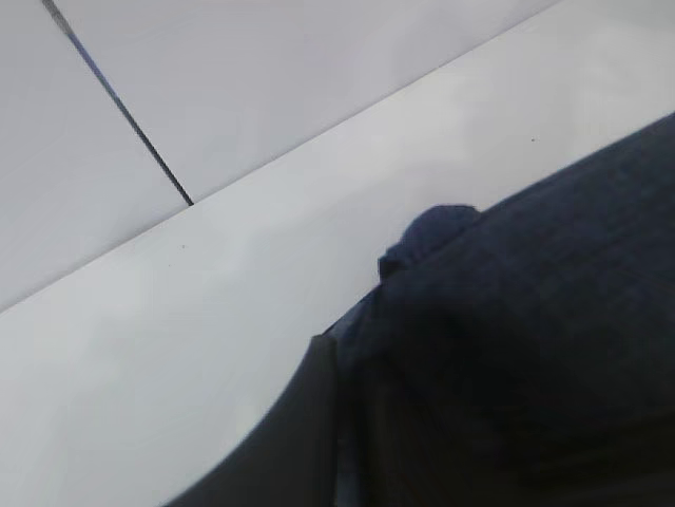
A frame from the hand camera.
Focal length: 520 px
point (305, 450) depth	7 cm
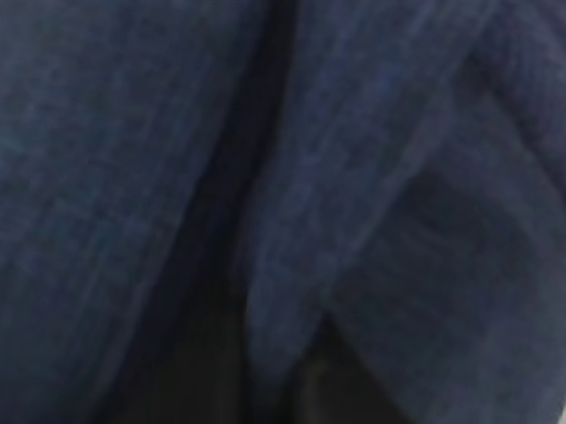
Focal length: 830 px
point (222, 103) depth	12 cm
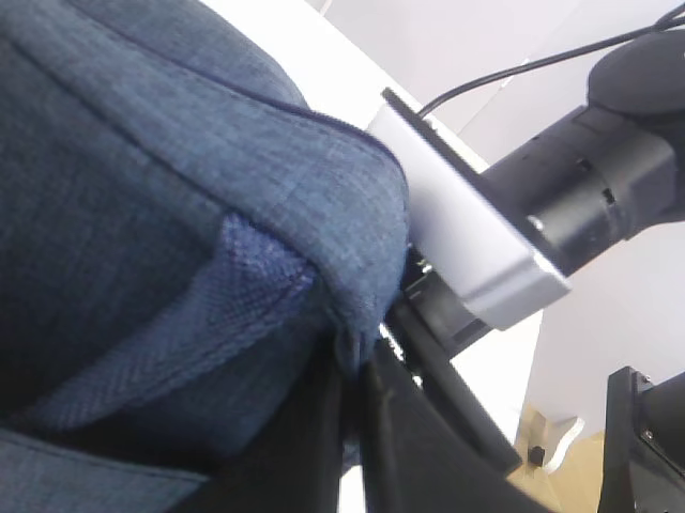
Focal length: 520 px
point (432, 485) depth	7 cm
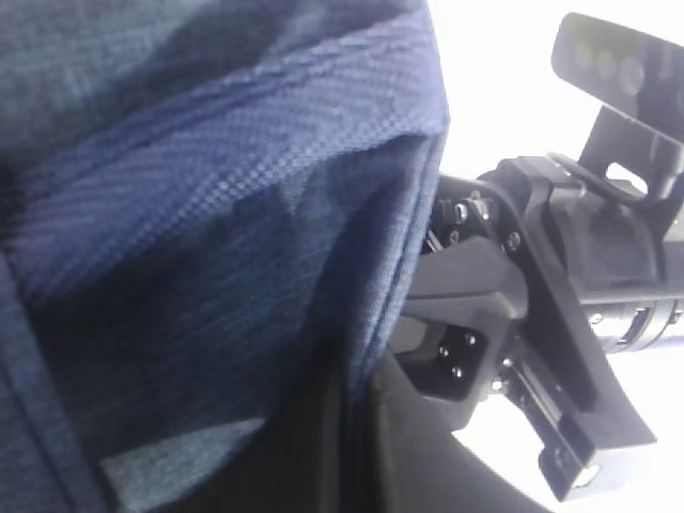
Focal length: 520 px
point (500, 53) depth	60 cm
